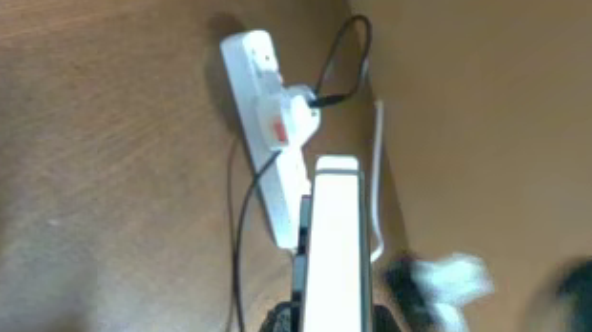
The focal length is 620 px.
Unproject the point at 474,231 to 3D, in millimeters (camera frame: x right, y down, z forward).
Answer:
(277, 101, 951)

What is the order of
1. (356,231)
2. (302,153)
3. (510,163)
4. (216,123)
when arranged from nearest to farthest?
(356,231) < (216,123) < (302,153) < (510,163)

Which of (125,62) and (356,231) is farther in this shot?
(125,62)

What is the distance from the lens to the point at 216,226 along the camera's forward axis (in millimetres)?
511

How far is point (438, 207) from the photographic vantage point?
0.964 m

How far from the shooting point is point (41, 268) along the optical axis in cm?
35.2

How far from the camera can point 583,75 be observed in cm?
80.3

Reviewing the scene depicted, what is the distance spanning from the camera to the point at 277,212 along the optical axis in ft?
1.927

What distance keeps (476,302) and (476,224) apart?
0.453ft

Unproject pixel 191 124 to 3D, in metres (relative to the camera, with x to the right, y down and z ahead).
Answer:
(-0.081, -0.033, 0.497)

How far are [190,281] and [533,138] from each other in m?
0.583

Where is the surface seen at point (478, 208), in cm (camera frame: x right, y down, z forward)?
(27.9, 6.5, 93.5)

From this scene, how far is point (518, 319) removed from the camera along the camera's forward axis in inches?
38.23

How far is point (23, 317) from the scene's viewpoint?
339mm

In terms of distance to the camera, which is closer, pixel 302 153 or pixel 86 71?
pixel 86 71

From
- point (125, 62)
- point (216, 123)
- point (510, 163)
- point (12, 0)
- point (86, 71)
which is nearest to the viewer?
point (12, 0)

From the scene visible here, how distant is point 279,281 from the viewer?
598 mm

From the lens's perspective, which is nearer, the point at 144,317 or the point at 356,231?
the point at 356,231

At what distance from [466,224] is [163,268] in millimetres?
621

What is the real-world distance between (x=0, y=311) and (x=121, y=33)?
0.647ft

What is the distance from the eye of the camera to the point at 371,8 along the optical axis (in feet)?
2.932

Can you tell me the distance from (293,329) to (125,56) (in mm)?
382

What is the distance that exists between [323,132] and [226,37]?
8.63 inches
